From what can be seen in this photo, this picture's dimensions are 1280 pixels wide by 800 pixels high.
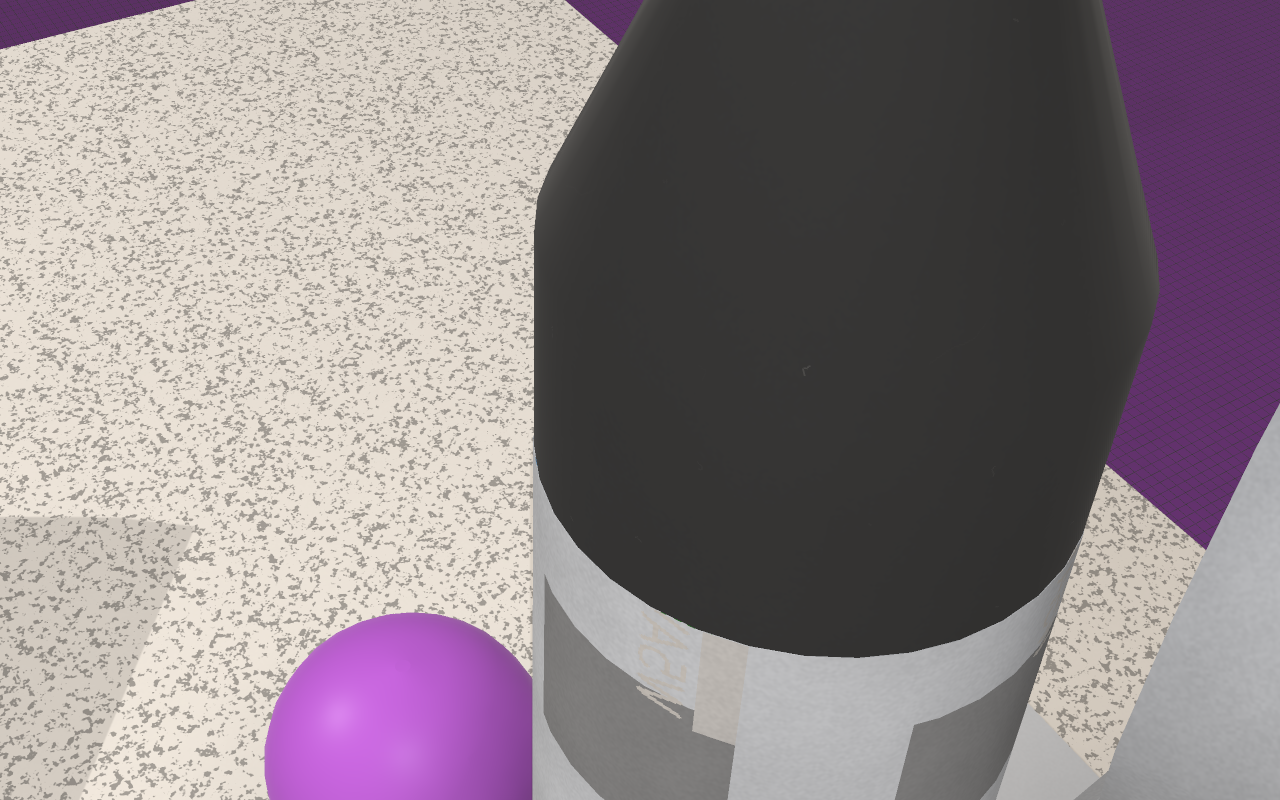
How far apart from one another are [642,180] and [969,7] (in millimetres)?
39

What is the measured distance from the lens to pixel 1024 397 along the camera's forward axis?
0.179 m

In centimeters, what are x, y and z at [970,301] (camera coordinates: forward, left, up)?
(17.3, -3.4, 1.0)

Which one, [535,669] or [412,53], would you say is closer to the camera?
[535,669]

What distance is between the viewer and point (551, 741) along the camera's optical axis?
0.250 meters

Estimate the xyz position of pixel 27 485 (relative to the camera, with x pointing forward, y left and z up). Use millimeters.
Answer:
(422, 155, -22)

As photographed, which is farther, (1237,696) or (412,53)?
(412,53)

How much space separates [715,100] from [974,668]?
3.27 inches

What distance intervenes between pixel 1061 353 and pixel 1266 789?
69 mm

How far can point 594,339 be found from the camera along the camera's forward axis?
0.187m

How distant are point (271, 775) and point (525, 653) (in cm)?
8.4

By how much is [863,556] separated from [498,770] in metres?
0.143

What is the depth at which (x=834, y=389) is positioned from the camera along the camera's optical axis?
175 mm

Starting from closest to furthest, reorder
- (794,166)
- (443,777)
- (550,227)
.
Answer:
(794,166), (550,227), (443,777)

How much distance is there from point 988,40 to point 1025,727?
0.813 ft

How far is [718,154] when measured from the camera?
173mm

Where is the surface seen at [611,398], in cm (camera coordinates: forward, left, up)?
(18.9, 0.3, 0.0)

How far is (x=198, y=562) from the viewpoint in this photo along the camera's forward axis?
15.98 inches

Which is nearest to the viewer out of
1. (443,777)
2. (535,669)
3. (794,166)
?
(794,166)

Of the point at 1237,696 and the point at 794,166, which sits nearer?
the point at 794,166

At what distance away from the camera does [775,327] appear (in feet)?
0.572

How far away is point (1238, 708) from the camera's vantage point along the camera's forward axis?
20.7cm

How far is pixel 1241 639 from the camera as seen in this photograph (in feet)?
0.668
